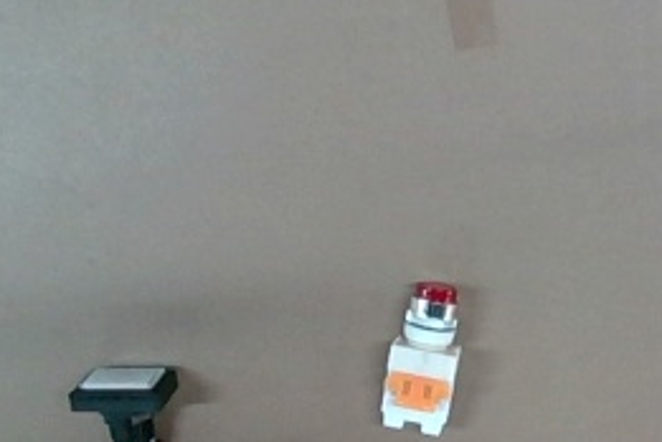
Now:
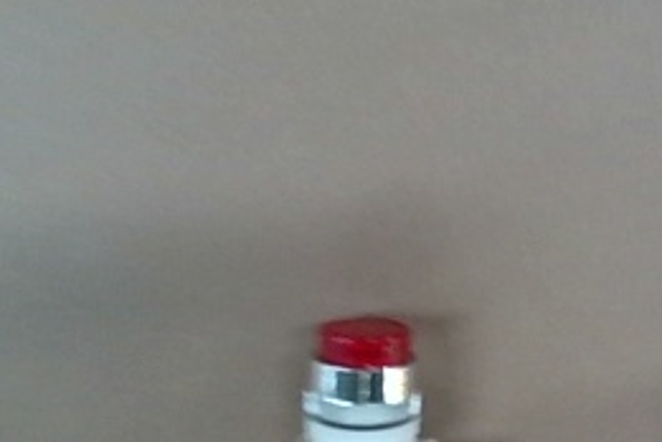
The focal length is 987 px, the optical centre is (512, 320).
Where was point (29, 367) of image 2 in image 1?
[278, 284]
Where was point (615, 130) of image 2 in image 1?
[562, 212]
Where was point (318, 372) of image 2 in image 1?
[414, 302]
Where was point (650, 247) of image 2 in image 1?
[573, 267]
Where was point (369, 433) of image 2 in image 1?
[433, 332]
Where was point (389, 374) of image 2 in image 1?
[446, 306]
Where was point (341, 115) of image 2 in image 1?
[440, 189]
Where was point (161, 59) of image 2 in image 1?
[365, 154]
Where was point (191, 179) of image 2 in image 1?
[369, 208]
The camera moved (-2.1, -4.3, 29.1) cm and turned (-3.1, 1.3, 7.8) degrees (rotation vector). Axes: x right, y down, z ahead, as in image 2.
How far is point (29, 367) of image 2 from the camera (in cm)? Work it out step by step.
In image 1: (278, 284)
Lens distortion: small
Without the rotation = (278, 284) rotated by (3.1, -1.3, -7.8) degrees = (247, 264)
Parallax in x = 247 - 29 = 218 px
Pixels from centre = 247 - 512 = -265 px
Depth = (focal length * move right - pixels from centre * move ahead) / parallax = (987 * (-2.1) - (-265) * 29.1) / 218 = (-2072.7 - (-7711.5)) / 218 = 5638.8 / 218 = 25.9 cm
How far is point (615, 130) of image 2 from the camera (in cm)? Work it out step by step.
In image 1: (562, 212)
Lens distortion: small
Without the rotation = (562, 212) rotated by (3.1, -1.3, -7.8) degrees = (521, 154)
Parallax in x = 521 - 615 = -94 px
Pixels from centre = 521 - 512 = 9 px
Depth = (focal length * move right - pixels from centre * move ahead) / parallax = (987 * (-2.1) - 9 * 29.1) / (-94) = (-2072.7 - 261.9) / (-94) = -2334.6 / (-94) = 24.8 cm
